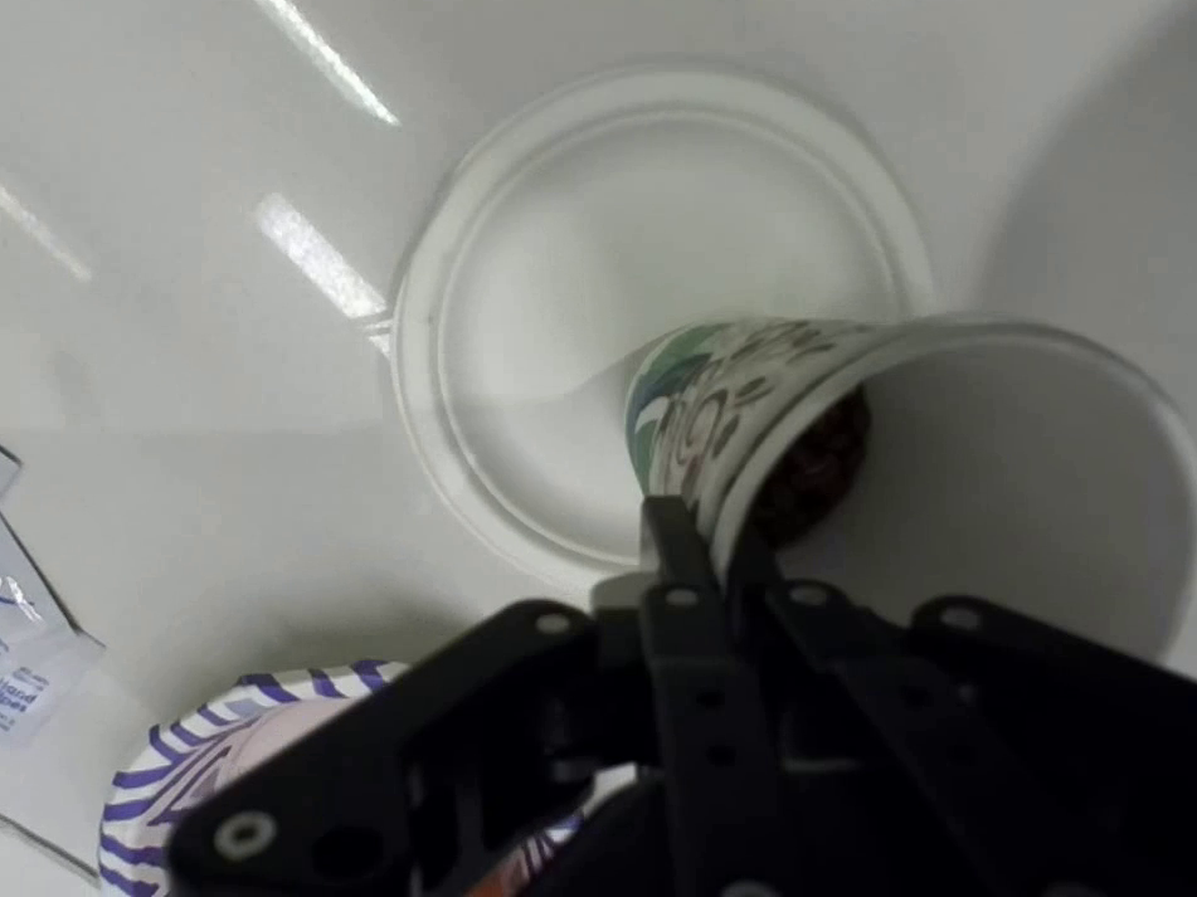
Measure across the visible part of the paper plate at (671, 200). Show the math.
True span ≈ 15.2 cm
Edges: (425, 468), (832, 116)
Apparent span = √((832 − 425)² + (468 − 116)²) = 538 px
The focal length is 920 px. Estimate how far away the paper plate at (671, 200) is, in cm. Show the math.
Distance = focal length × true span ÷ apparent span = 920 × 15.2 ÷ 538 = 26.0 cm
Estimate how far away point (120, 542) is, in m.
0.288
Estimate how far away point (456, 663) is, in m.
0.112
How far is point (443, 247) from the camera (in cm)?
26.0
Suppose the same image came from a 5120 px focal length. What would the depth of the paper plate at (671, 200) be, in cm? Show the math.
Distance = focal length × true span ÷ apparent span = 5120 × 15.2 ÷ 538 = 144.7 cm
